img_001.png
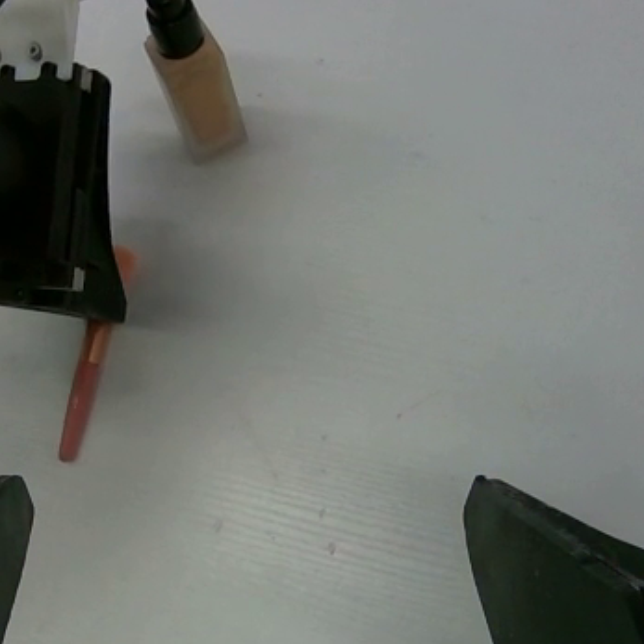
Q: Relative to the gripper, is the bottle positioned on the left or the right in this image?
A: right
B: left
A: B
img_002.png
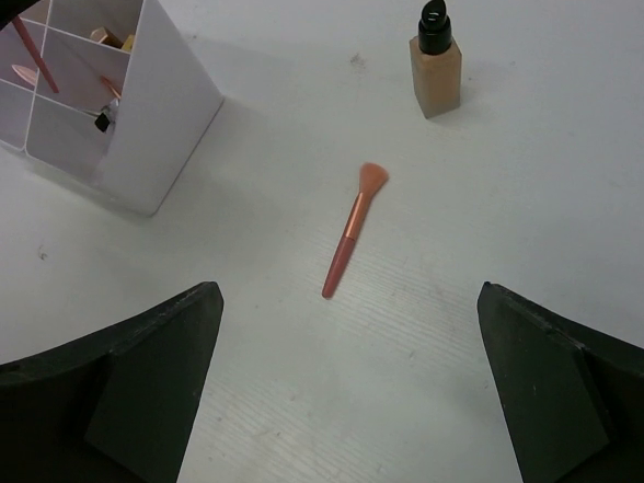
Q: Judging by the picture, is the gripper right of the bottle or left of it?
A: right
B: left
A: B
